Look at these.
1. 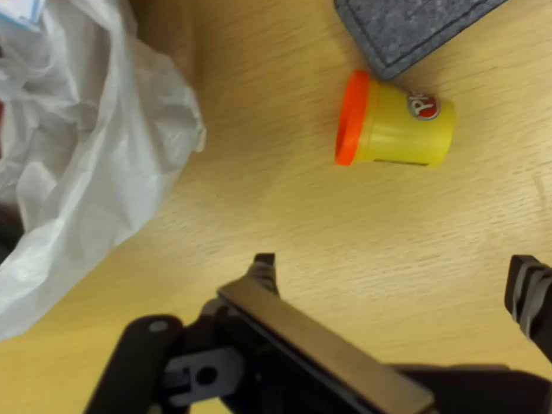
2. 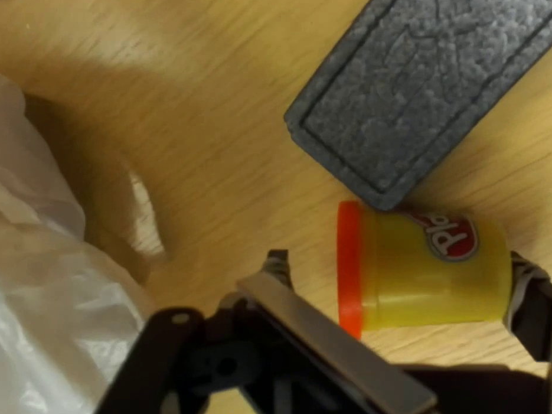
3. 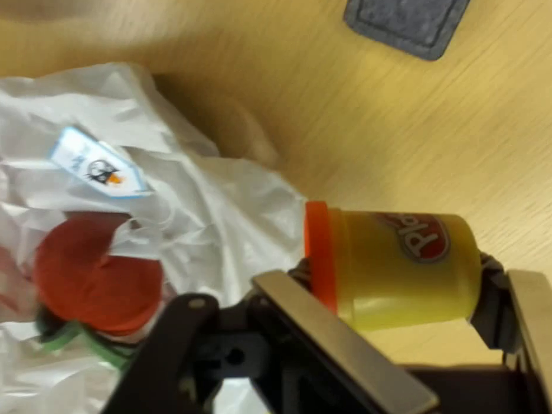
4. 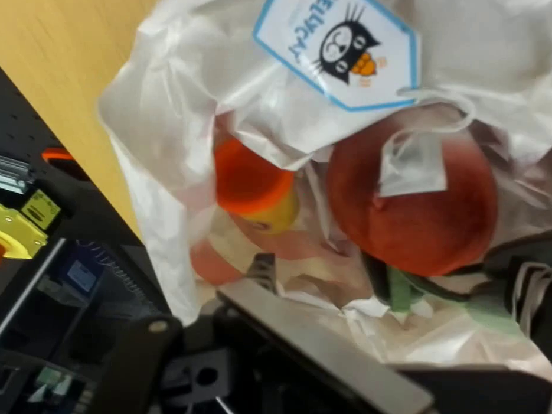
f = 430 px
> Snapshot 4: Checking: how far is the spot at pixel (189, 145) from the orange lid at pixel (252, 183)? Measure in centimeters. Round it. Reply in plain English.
roughly 4 cm
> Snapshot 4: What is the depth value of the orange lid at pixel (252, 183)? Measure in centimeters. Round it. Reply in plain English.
Maybe 21 cm.
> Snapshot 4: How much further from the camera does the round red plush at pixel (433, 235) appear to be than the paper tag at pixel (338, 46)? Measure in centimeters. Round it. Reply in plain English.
I'd say 4 cm.
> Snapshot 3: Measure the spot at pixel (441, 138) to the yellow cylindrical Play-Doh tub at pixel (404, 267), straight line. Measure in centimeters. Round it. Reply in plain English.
I'd say 15 cm.
